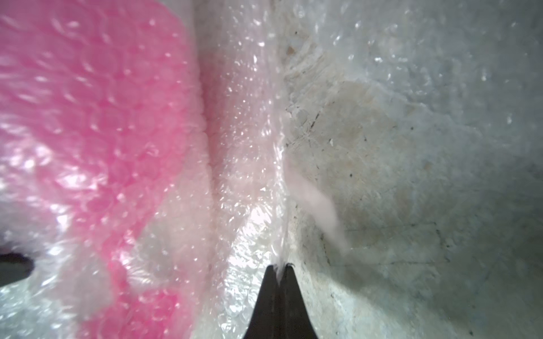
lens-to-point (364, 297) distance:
101 millimeters
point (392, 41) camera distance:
87 millimeters
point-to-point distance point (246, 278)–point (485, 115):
137 millimeters
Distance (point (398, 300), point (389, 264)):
17 millimeters
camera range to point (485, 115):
78 millimeters
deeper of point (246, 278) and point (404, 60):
point (246, 278)
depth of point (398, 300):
95 millimeters
